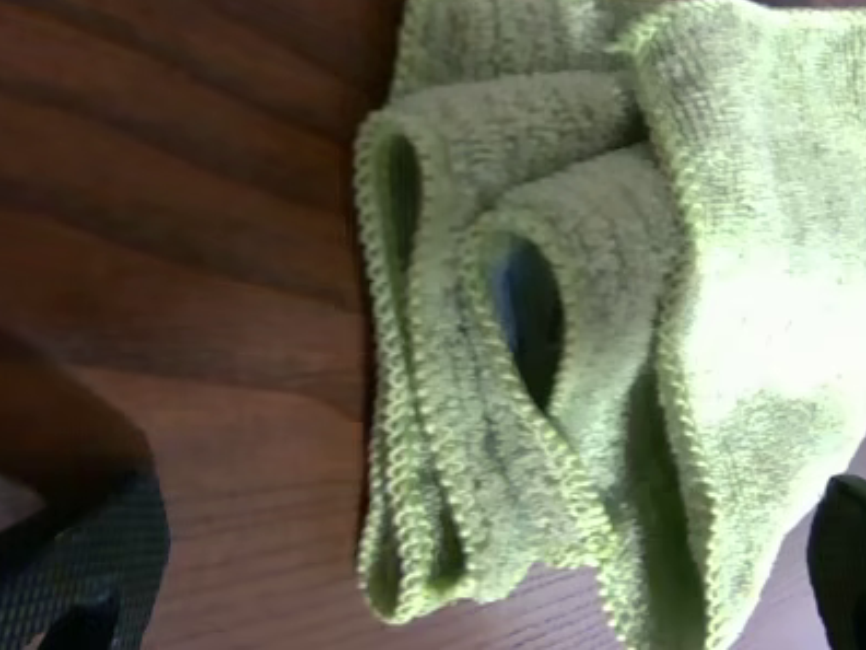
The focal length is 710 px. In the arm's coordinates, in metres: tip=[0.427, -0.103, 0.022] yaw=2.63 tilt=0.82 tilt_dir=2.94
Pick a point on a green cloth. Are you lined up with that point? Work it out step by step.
Green cloth: pixel (652, 160)
Going straight down, the gripper lands at: (324, 425)
Error right in the picture ≈ 0.045 m
Error up in the picture ≈ 0.044 m
Picture right, in the arm's axes = (cos(yaw), sin(yaw)) = (cos(2.63), sin(2.63)) = (-0.872, 0.490)
Picture up, in the arm's axes = (-sin(yaw), cos(yaw)) = (-0.490, -0.872)
Move = error right · picture right + error up · picture up = 0.045 · (-0.872, 0.490) + 0.044 · (-0.490, -0.872) = (-0.061, -0.016) m
Target = tip + move = (0.427, -0.103) + (-0.061, -0.016) = (0.366, -0.119) m
Distance to move = √((-0.061)² + (-0.016)²) = 0.063 m
Lined up (within 0.02 m)? 0.063 ≥ 0.02, so no
